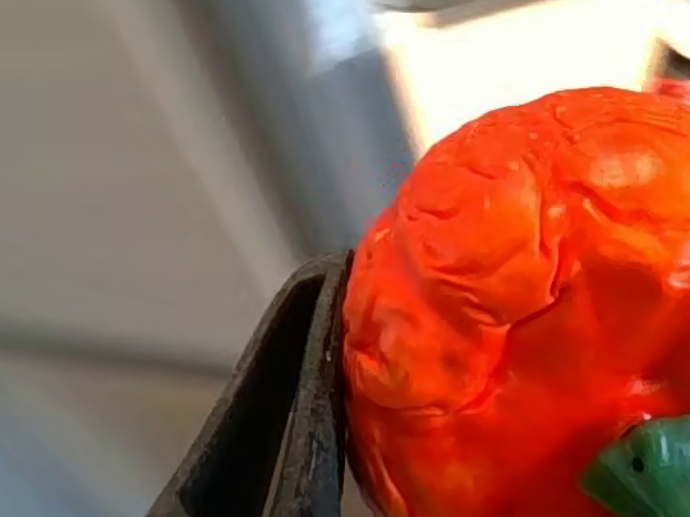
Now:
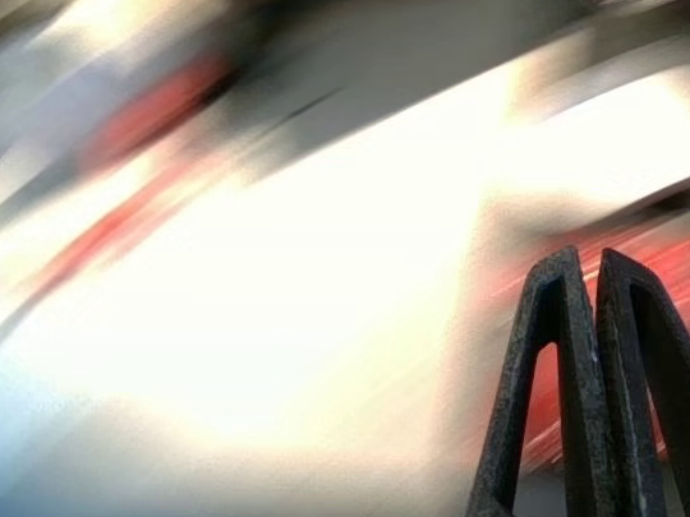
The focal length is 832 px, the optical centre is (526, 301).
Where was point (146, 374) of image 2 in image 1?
hidden
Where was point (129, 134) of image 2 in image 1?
hidden
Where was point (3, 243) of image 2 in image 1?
hidden
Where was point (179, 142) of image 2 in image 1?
hidden
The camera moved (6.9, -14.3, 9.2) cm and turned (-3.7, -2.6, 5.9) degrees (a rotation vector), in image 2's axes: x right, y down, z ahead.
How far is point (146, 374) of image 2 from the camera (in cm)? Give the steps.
In image 1: hidden, so can't triangulate
Estimated depth: about 47.7 cm
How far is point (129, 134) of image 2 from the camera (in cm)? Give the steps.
In image 1: hidden, so can't triangulate
Estimated depth: about 59.9 cm
